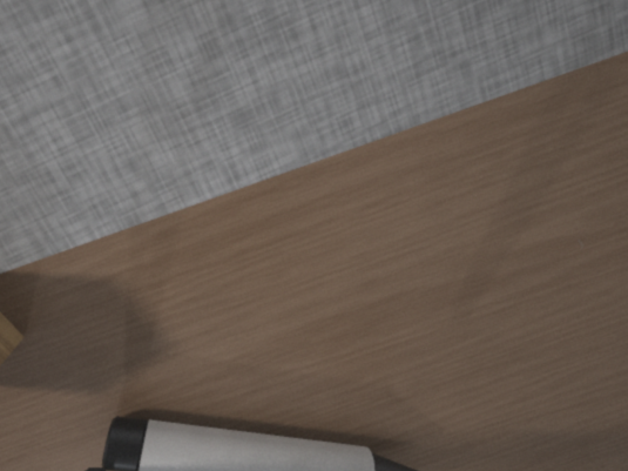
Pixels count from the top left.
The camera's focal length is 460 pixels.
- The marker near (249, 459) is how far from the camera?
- about 147 millimeters
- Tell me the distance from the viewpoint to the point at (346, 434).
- about 170 millimeters
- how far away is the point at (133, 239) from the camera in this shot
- about 135 millimeters
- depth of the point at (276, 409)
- about 161 millimeters
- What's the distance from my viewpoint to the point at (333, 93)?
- about 135 millimeters
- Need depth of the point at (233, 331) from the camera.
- about 150 millimeters
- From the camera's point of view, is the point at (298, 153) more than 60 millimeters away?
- yes
